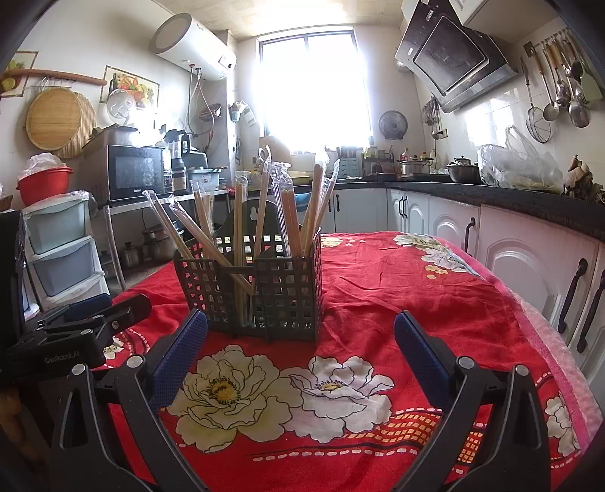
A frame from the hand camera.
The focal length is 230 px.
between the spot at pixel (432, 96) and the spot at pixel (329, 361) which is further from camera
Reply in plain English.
Measured from the camera, the farther of the spot at pixel (432, 96) and the spot at pixel (329, 361) is the spot at pixel (432, 96).
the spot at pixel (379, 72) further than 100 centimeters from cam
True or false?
True
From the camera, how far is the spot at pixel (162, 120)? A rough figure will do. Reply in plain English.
The camera sees the spot at pixel (162, 120) at a depth of 136 centimeters.
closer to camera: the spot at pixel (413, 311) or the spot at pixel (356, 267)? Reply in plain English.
Of the spot at pixel (413, 311) and the spot at pixel (356, 267), the shallower in depth is the spot at pixel (413, 311).
